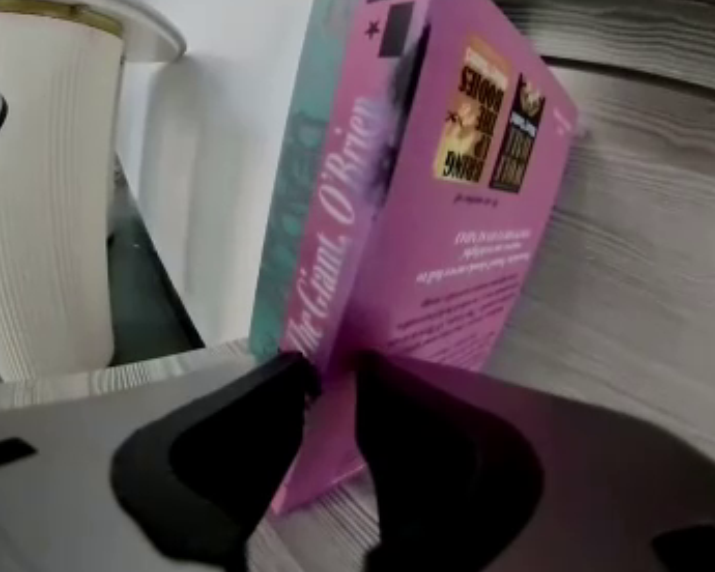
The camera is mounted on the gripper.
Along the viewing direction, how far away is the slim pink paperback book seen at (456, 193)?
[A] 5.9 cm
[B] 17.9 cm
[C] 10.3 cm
[C]
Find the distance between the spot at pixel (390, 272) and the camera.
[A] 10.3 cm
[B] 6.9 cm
[A]
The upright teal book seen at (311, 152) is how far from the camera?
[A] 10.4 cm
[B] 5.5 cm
[A]
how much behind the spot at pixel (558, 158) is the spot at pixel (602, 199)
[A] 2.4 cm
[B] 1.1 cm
[A]
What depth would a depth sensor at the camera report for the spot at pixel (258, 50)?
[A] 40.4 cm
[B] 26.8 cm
[A]
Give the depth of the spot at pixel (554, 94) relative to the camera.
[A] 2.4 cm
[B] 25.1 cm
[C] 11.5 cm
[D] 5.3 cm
[C]
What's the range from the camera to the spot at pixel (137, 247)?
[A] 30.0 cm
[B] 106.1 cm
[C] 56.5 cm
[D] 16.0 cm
[B]
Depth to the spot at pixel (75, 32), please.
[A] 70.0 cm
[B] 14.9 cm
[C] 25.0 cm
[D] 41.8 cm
[C]
